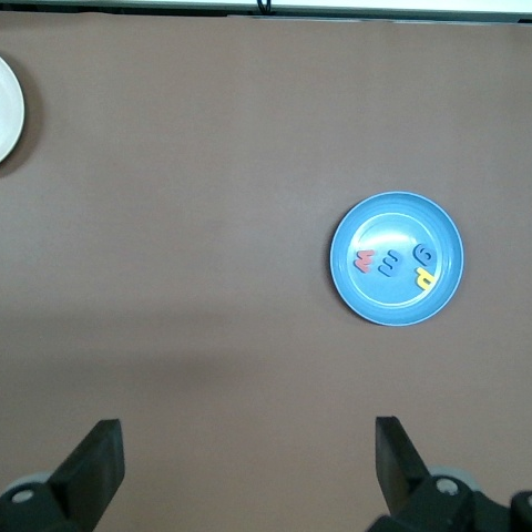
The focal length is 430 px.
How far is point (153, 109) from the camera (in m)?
0.634
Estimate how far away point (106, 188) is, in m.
0.636
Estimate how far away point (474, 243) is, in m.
0.650
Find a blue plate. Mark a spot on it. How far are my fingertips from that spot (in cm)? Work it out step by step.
Where the fingertips would meet: pixel (250, 424), depth ≈ 16.4 cm
Blue plate: pixel (450, 290), depth ≈ 62.8 cm
Ahead = object depth − fingertip depth = 62.8 − 16.4 = 46.4 cm
Right of the fingertips ≈ 26.4 cm
Down from the fingertips ≈ -2.6 cm
Distance = √(ahead² + right² + down²) = √(46.4² + 26.4² + (-2.6)²) = 53.4 cm
